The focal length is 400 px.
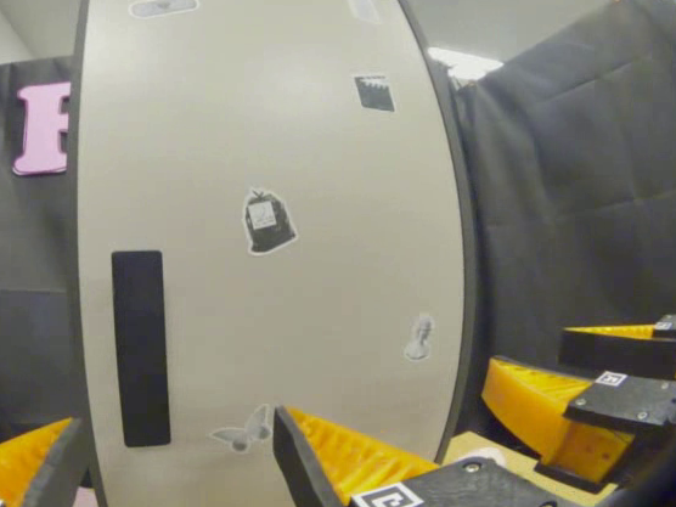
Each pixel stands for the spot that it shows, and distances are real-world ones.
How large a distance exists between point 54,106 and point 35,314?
675 mm

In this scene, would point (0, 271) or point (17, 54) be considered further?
point (17, 54)

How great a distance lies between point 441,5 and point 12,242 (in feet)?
10.18

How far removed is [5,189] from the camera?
27.95 inches

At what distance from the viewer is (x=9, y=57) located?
1506 mm

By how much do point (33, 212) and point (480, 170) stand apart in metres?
1.43

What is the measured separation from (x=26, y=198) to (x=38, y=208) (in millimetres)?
49

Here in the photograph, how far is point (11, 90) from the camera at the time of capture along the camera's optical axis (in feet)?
2.43

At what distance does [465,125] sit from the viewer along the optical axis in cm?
137.8

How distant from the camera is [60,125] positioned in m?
0.80

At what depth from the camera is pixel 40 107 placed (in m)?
0.78

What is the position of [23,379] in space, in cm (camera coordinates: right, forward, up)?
(-69.0, 65.4, -37.9)

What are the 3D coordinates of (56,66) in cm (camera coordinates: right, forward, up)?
(-78.8, 80.8, 65.5)

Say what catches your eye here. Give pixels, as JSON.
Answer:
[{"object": "black vertical handle", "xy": [139, 347]}, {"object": "tall pale cabinet door", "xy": [276, 258]}]

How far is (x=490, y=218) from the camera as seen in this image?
1.29 metres

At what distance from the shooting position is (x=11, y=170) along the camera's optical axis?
2.390 feet
